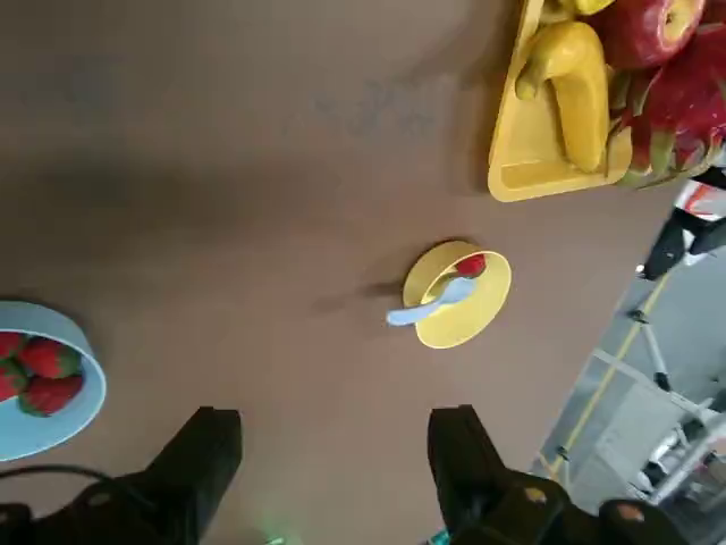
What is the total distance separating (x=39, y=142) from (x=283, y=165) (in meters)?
0.149

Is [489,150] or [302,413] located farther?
[302,413]

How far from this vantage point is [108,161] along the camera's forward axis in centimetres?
27.5

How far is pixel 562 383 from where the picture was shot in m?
0.801

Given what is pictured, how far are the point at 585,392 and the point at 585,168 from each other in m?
2.722

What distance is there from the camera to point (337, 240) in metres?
0.392

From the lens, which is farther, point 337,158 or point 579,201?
point 579,201

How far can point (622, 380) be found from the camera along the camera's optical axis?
2677mm

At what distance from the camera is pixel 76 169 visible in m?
0.269

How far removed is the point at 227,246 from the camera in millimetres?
346

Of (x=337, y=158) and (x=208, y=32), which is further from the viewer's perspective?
(x=337, y=158)

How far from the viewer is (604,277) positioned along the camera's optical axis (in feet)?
2.141

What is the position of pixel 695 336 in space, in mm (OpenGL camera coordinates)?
(2784, -504, -3673)

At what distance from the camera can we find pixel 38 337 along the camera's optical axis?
0.970ft

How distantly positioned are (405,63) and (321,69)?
67 millimetres

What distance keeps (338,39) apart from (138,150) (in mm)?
152

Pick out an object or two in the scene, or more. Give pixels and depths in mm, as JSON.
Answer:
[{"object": "strawberry", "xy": [471, 265], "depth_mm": 448}]

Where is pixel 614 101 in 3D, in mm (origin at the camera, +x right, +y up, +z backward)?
(246, 175, -433)
